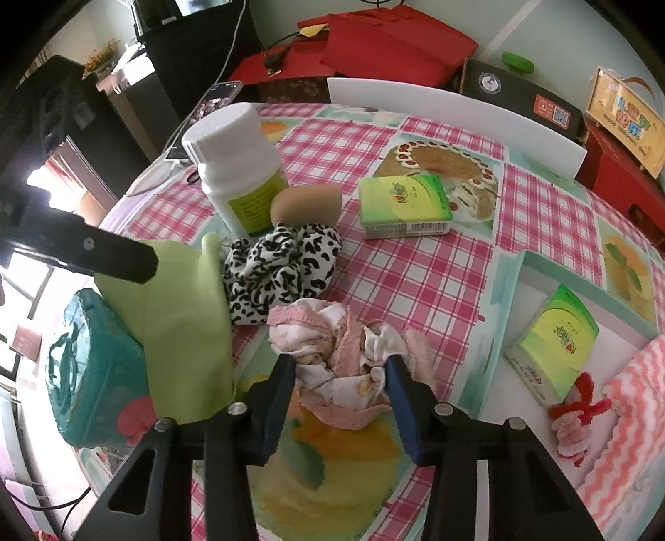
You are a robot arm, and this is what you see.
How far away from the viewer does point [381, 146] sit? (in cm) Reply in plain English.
It's 23.1 cm away.
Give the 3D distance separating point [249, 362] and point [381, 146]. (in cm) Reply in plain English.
About 23.4 cm, straight-line.
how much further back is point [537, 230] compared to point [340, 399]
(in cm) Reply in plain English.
Around 5.1 cm deeper.
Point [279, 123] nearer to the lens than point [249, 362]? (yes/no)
No
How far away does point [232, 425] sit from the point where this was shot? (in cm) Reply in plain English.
The camera is 6.6 cm from point [232, 425].
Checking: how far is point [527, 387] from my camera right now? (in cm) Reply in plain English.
It's roughly 11.4 cm from the lens.
